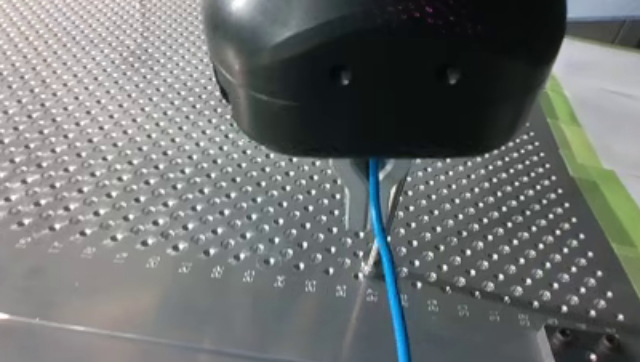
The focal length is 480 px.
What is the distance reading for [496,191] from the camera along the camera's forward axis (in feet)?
1.386

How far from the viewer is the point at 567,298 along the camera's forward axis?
33.2cm

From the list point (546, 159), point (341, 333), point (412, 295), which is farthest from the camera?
point (546, 159)

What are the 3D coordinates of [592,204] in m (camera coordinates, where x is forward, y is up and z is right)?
(0.428, -0.021, 0.242)

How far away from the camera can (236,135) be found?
43.5 centimetres

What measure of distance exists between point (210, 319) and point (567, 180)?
1.155 ft

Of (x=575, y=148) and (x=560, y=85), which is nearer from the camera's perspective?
(x=575, y=148)

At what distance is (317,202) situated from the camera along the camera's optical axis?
379 mm

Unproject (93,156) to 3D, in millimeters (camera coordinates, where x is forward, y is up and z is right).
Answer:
(384, 19, -176)

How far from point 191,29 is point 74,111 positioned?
0.739ft

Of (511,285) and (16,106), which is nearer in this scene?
(511,285)

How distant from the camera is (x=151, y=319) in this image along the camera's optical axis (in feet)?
0.897

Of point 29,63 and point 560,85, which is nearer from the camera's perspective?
point 29,63

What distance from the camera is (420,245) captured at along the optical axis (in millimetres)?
353

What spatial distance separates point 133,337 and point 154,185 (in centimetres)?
13.2

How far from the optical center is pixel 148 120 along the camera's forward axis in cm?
43.3

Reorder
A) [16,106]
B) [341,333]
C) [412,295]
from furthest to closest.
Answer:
1. [16,106]
2. [412,295]
3. [341,333]

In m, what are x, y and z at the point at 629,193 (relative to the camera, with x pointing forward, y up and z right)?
(0.452, -0.011, 0.291)

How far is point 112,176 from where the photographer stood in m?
0.367

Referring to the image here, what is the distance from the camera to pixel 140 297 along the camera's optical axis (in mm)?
284

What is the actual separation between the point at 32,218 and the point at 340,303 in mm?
207

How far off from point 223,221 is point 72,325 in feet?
0.375

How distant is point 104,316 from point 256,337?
0.085m
